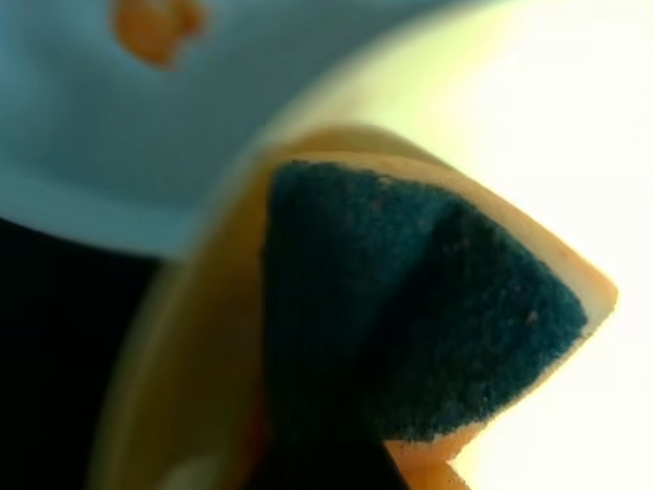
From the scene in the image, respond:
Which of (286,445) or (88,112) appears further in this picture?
(88,112)

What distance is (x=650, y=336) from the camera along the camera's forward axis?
0.14 m

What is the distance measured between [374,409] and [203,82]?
0.252ft

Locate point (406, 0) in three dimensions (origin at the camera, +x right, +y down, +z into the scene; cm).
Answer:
(2.0, -6.1, 13.7)

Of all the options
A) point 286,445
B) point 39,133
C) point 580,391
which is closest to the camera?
point 286,445

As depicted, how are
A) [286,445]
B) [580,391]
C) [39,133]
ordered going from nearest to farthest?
[286,445]
[39,133]
[580,391]

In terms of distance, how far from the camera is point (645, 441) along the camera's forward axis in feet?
0.45

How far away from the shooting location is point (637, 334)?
135 millimetres

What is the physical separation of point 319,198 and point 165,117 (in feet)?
0.15

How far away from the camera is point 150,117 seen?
0.366ft

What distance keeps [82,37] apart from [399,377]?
9.0 centimetres

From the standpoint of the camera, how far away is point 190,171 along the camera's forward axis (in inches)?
4.42

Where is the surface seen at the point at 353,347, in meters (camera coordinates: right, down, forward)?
(0.004, 0.016, 0.085)

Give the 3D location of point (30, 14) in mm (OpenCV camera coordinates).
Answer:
(-57, -45, 105)

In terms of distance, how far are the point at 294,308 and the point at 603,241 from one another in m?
0.09

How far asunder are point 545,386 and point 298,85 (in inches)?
3.49

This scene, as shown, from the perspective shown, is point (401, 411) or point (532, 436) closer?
point (401, 411)

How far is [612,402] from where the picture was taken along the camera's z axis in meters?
0.13

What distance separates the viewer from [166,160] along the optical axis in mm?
111

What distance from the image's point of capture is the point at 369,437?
0.08m

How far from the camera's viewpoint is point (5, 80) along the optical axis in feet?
0.33
